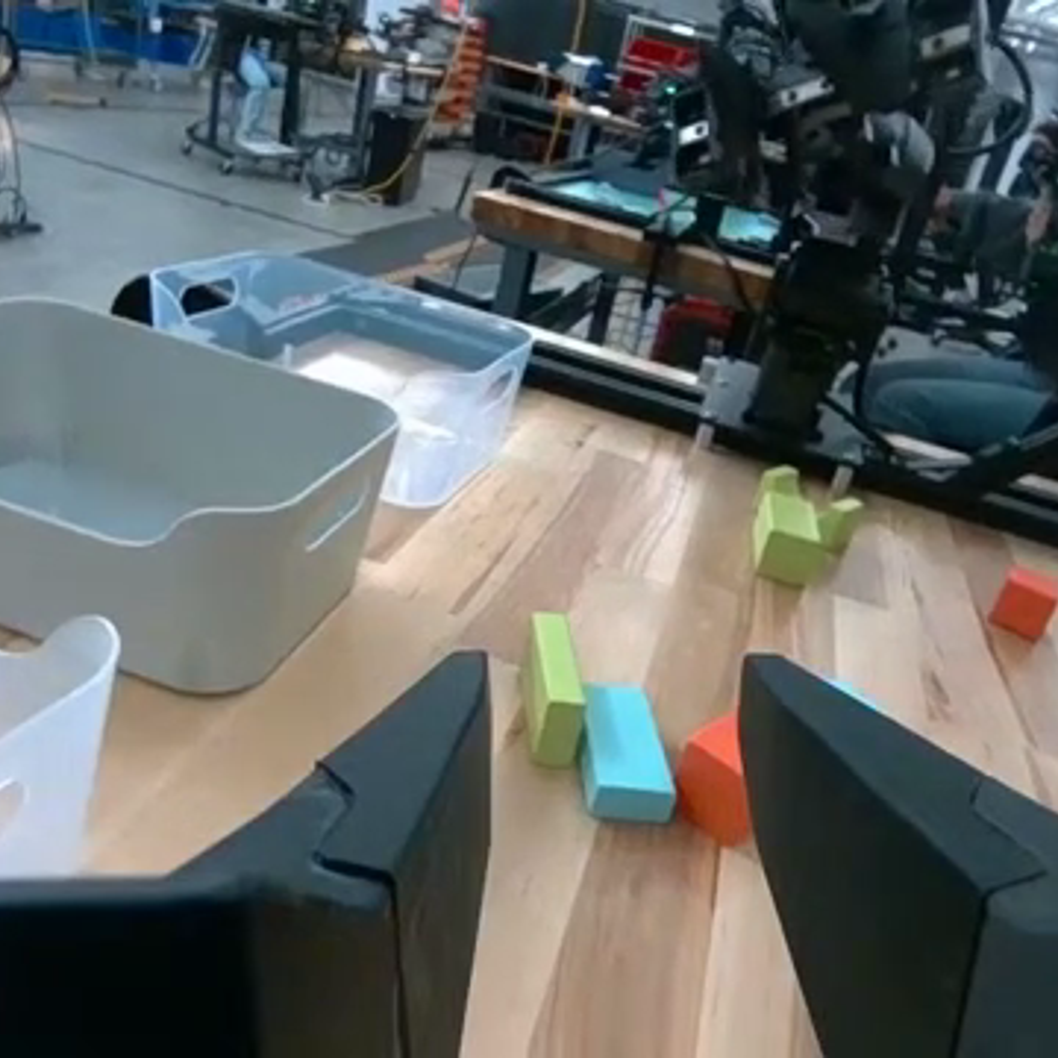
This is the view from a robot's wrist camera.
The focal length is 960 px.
* **measured depth of the red-orange block at x=712, y=794 (mm):** 337
* **the light blue block at x=621, y=750 distance from viewpoint (mm):** 349
* **breadth of the light blue block at x=621, y=750 (mm):** 31
